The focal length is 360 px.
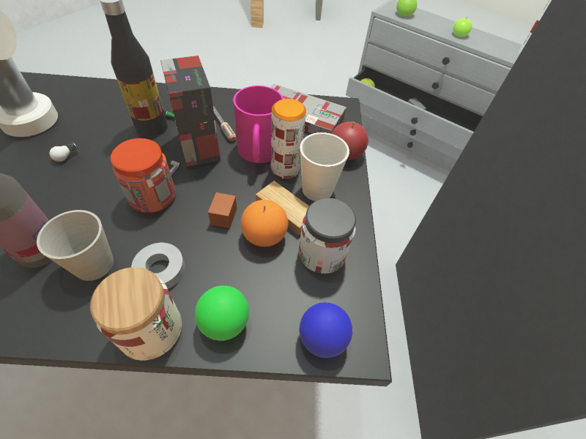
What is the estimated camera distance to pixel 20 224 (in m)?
0.443

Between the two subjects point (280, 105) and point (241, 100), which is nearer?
point (280, 105)

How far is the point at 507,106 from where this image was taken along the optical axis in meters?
0.739

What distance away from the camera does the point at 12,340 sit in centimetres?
44.2

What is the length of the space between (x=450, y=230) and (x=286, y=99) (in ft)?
2.072

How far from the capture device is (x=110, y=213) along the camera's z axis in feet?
1.859

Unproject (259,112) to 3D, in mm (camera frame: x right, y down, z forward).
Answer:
(-62, -200, 661)

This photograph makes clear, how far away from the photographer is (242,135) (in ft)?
2.020

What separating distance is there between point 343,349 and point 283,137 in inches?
12.63

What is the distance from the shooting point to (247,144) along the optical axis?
62.4cm

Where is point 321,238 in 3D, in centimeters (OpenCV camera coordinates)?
(3.6, 2.4, 45.5)

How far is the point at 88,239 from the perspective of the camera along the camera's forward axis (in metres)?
0.506

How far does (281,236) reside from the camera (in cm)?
52.0

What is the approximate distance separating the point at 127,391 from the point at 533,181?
46.78 inches

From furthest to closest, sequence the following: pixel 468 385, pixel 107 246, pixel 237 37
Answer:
pixel 237 37, pixel 468 385, pixel 107 246

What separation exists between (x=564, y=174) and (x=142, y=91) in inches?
27.97

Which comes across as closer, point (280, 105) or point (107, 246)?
point (107, 246)
